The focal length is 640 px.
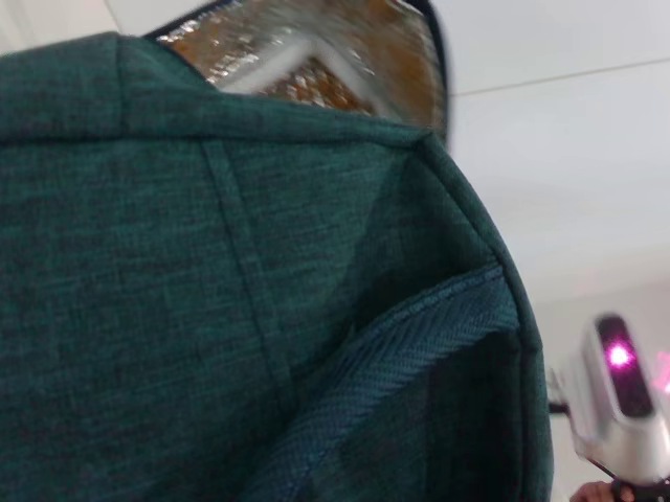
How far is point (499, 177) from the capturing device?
0.891 m

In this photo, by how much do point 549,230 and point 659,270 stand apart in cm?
64.0

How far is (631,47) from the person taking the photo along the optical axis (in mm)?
644

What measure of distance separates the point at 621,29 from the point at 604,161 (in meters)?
0.318

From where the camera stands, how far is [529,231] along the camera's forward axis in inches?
45.02

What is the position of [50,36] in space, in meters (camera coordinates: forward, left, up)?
(0.359, 0.154, 0.122)

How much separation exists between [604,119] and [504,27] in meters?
0.271

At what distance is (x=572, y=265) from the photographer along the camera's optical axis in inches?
56.28

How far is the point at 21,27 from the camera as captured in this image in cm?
31.9

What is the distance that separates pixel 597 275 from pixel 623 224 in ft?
1.307

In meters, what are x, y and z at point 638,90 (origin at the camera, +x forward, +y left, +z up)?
(0.727, -0.350, 0.185)

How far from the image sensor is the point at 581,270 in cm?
148.8

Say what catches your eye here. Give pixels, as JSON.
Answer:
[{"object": "pink light", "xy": [620, 356]}]

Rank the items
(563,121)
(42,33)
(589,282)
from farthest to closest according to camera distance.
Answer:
(589,282), (563,121), (42,33)

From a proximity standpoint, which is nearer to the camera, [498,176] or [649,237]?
[498,176]

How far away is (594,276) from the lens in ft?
5.147

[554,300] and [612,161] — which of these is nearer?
[612,161]

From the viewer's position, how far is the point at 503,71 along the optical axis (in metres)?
0.644
